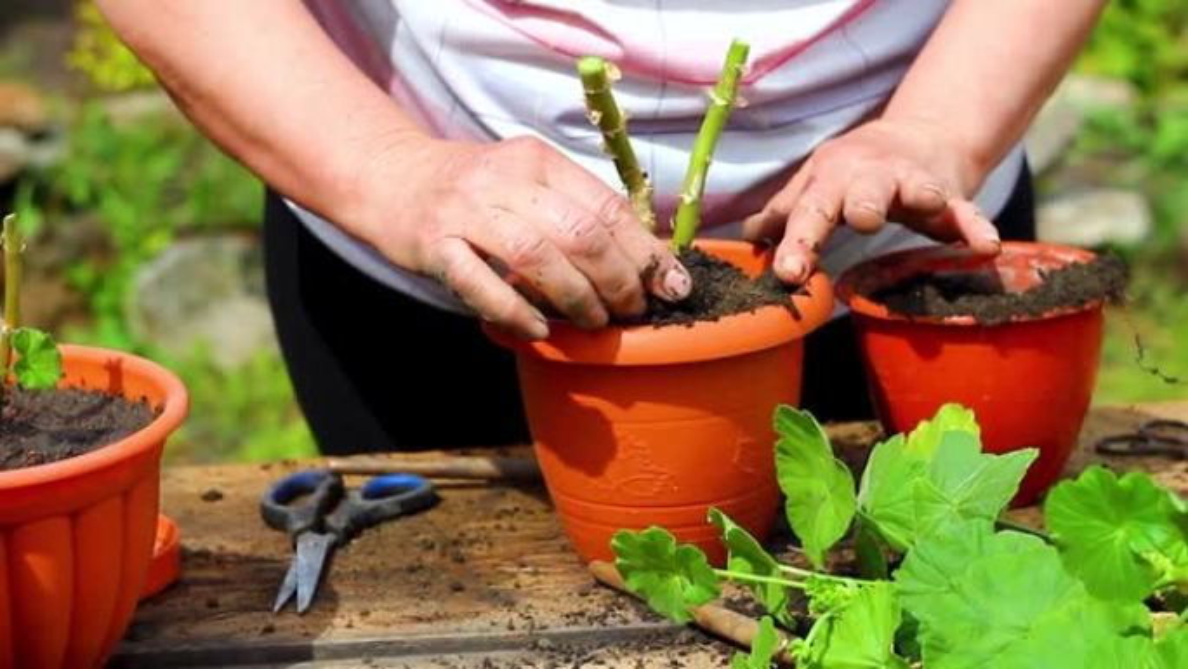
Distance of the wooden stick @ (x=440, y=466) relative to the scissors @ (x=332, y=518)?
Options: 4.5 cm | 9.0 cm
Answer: 9.0 cm
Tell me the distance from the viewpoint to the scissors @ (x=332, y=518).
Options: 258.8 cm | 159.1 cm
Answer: 159.1 cm
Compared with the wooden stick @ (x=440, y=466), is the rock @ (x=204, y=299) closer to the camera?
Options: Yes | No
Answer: No
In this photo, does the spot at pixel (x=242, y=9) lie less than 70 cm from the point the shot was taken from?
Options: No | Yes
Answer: No
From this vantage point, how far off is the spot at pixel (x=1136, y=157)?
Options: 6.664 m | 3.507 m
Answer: 3.507 m
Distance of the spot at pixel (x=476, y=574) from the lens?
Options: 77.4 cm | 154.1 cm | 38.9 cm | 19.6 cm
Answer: 154.1 cm
